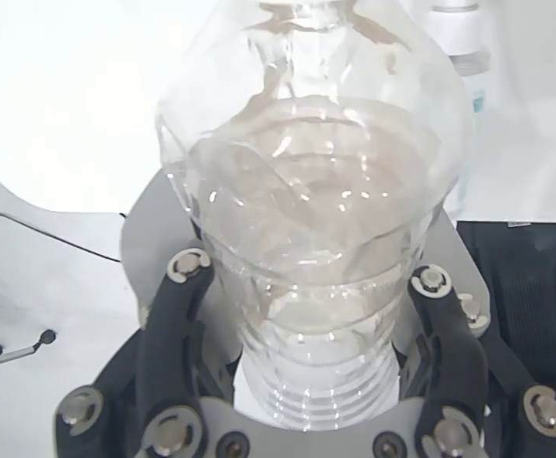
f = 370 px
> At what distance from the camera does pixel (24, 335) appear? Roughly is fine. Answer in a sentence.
The distance between the lens and pixel (24, 335) is 1.88 m.
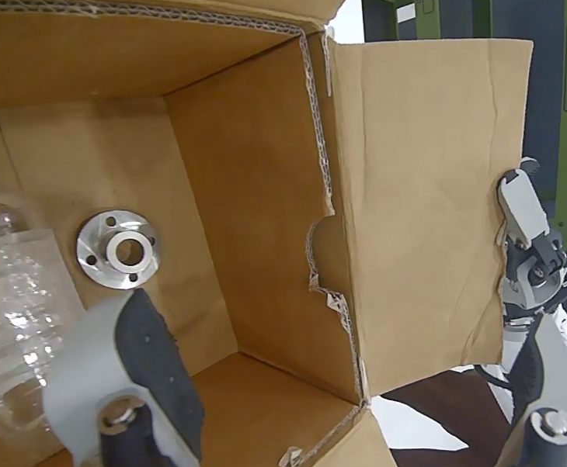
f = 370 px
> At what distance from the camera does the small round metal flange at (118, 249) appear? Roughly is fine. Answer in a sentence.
The distance between the lens and the small round metal flange at (118, 249) is 0.26 m.
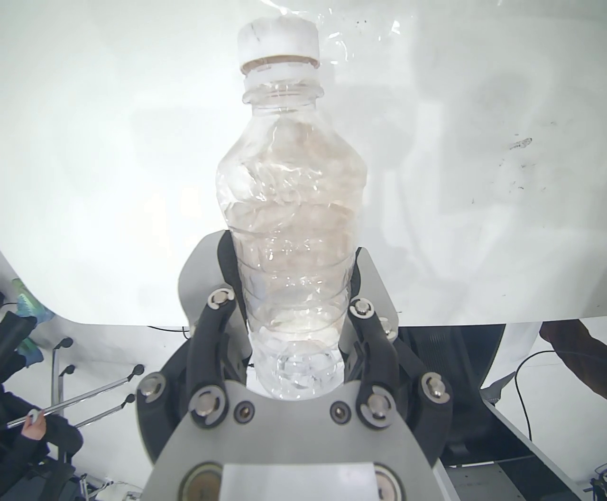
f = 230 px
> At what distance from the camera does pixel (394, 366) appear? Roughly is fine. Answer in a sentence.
The distance between the lens and pixel (394, 366) is 0.07 m.
